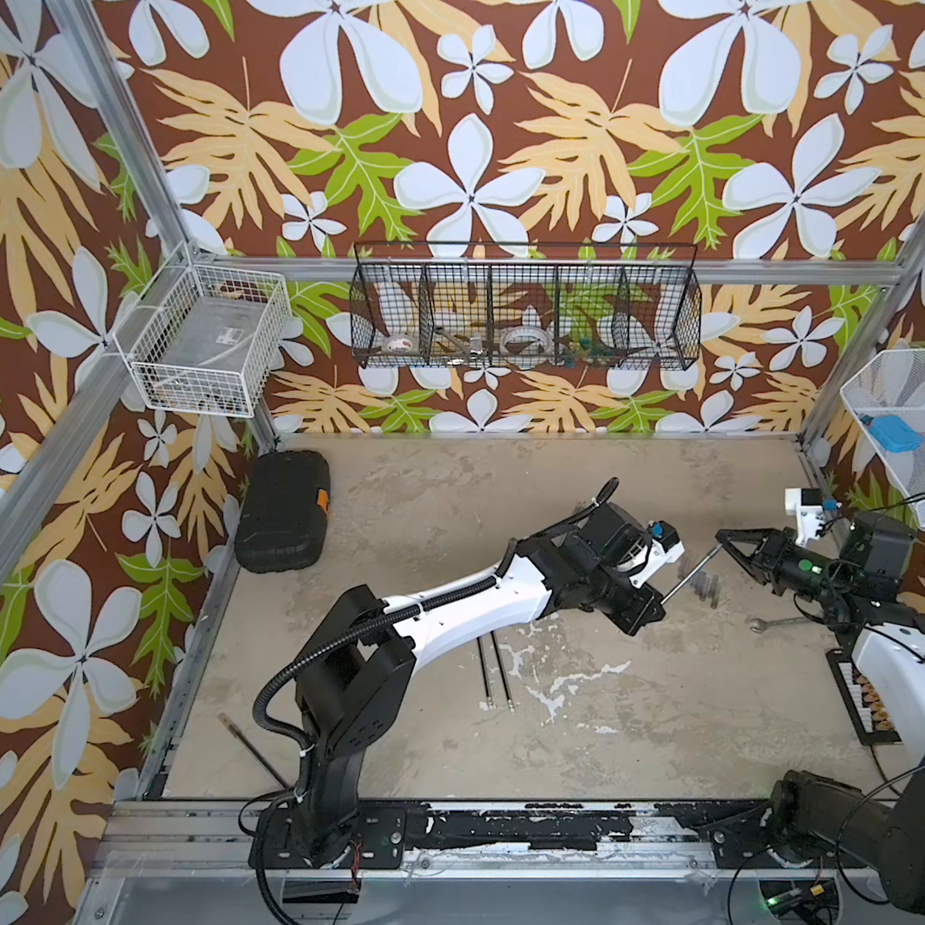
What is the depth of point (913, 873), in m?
0.424
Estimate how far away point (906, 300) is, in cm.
97.5
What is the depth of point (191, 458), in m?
0.989
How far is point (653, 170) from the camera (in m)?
0.841
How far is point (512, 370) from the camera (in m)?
1.141
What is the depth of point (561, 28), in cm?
71.0
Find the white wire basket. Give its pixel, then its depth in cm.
(212, 341), 86.9 cm
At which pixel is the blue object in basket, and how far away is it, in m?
(897, 435), 0.869 m
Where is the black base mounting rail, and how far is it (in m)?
(722, 835), 0.755 m
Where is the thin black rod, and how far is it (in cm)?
(224, 718), 86.1 cm
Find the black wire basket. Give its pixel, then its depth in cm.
(609, 307), 99.2 cm
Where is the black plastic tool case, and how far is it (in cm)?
(284, 516), 101.6 cm
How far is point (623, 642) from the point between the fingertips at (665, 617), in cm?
15.5
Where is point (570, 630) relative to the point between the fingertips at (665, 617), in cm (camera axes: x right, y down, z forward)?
-11.9, 5.5, 14.9
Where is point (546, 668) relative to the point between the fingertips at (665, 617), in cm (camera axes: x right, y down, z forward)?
-16.2, 10.5, 10.3
